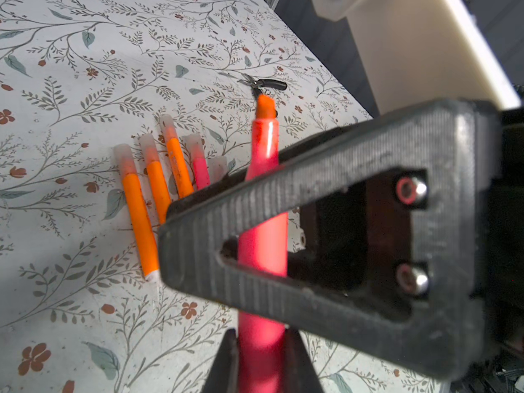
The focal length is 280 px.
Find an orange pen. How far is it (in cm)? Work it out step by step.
Location: (142, 228)
Edge pixels: (121, 144), (155, 282)
Apparent size = √((155 − 121)² + (282 − 144)²) = 142 px
Actual size ≈ 13.7 cm
Depth = focal length × actual size ÷ apparent size = 280 × 13.7 ÷ 142 = 27.0 cm
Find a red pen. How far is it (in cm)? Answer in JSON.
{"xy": [266, 362], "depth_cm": 7.7}
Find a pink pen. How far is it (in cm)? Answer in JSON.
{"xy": [193, 141], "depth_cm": 33.7}
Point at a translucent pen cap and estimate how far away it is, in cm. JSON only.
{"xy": [123, 155], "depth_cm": 28.8}
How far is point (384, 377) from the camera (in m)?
0.294
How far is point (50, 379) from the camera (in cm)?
18.2
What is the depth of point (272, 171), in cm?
7.3
